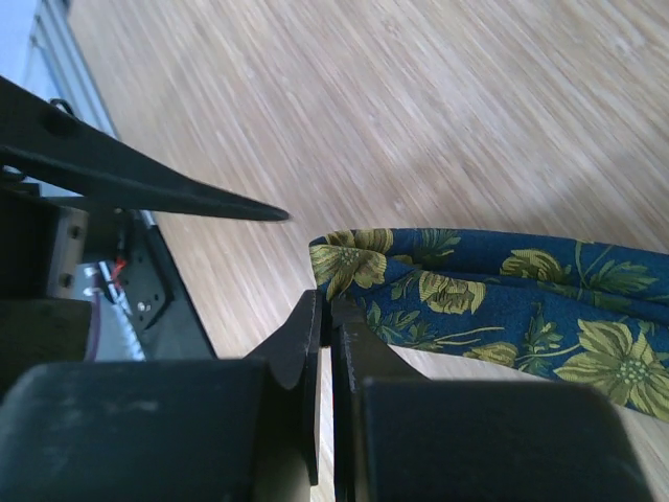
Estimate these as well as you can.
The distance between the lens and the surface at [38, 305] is fourteen centimetres.
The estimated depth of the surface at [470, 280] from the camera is sixteen centimetres.
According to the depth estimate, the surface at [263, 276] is twenty-eight centimetres from the camera.
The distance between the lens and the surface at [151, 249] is thirty-six centimetres.
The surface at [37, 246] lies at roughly sixteen centimetres from the camera.
